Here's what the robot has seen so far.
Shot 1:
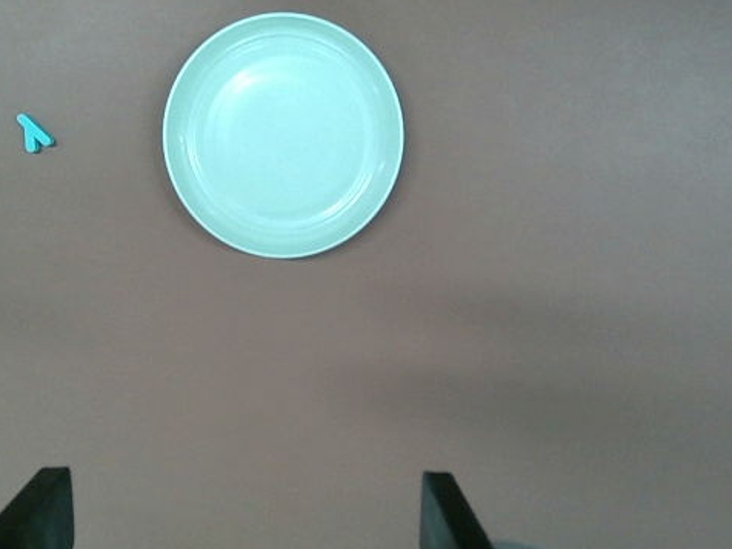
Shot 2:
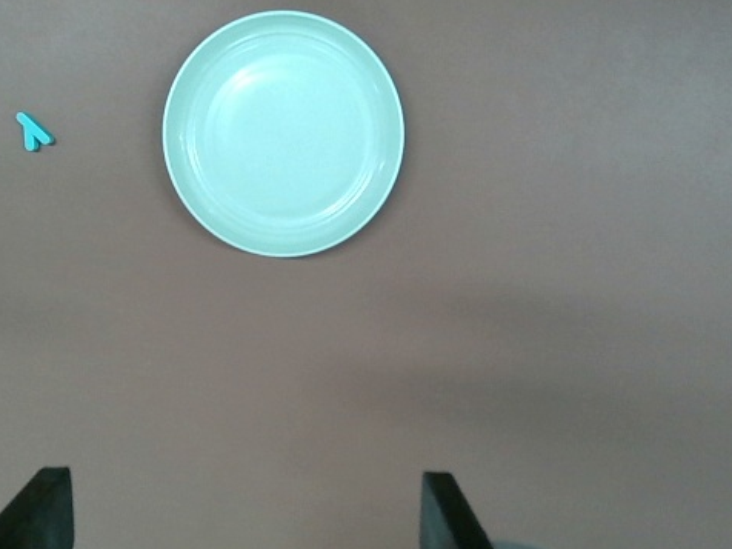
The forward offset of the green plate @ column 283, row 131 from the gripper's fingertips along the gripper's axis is 0.36 metres.
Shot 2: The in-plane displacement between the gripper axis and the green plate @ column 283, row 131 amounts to 0.01 metres to the right and 0.14 metres up.
